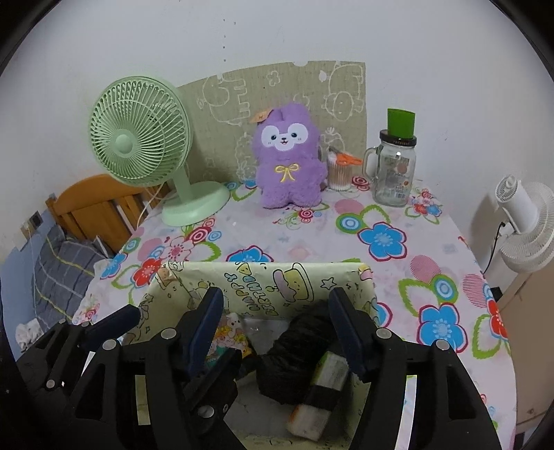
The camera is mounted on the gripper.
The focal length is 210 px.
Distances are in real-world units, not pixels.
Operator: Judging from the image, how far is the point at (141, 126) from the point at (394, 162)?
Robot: 0.423 m
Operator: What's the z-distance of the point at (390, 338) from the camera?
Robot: It's 0.069 m away.
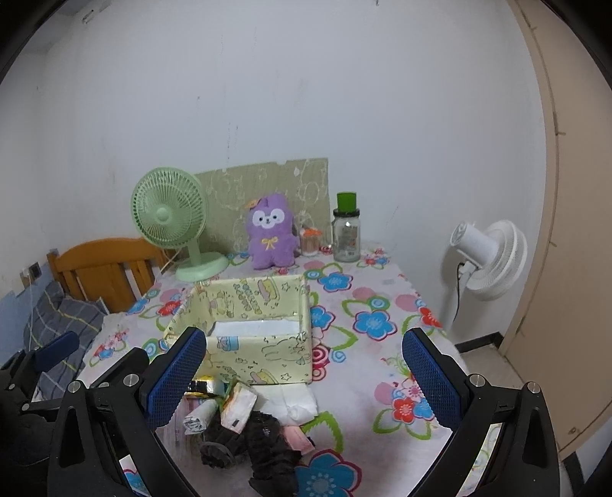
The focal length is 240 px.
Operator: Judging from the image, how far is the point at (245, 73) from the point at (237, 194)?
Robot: 0.400 m
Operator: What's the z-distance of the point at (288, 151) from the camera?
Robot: It's 0.649 m away.
